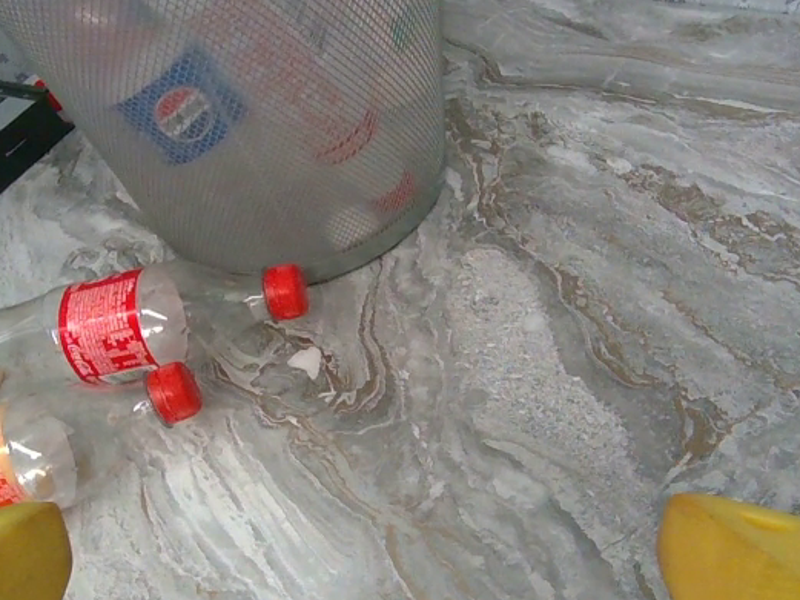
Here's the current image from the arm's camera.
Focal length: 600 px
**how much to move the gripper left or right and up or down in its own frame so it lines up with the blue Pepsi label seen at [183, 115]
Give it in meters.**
left: 0.080, then up: 0.032

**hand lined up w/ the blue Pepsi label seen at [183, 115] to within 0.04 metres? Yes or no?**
no

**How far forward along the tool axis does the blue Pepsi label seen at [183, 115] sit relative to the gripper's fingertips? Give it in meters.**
0.213

